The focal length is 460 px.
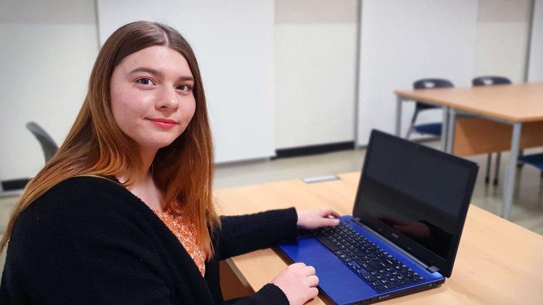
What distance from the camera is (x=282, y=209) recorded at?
1351 millimetres

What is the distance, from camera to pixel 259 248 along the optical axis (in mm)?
1272

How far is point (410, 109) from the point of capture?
16.7ft

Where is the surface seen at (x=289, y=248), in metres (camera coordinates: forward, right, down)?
(1.24, 0.05, 0.26)

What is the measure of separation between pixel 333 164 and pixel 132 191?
355cm

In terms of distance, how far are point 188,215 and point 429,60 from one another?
453 cm

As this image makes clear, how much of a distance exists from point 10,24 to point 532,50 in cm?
559

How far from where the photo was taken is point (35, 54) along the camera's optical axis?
3.56 m

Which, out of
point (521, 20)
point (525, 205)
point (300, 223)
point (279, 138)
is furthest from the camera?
point (521, 20)

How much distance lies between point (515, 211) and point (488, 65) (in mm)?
2838

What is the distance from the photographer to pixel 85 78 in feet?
12.4

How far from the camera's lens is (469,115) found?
3387 millimetres

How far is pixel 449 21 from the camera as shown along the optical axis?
504cm

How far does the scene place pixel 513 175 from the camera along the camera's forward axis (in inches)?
117

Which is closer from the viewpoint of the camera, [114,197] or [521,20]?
[114,197]

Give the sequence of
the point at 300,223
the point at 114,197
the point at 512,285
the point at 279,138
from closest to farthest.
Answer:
the point at 114,197, the point at 512,285, the point at 300,223, the point at 279,138

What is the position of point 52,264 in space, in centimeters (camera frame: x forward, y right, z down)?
(78, -37, 19)

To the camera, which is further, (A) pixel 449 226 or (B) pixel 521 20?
(B) pixel 521 20

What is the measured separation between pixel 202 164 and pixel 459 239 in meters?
0.62

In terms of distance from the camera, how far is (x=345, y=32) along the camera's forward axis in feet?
15.2

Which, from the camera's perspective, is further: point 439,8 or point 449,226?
point 439,8

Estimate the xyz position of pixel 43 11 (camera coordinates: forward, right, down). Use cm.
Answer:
(352, -173, -107)

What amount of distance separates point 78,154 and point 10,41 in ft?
10.2
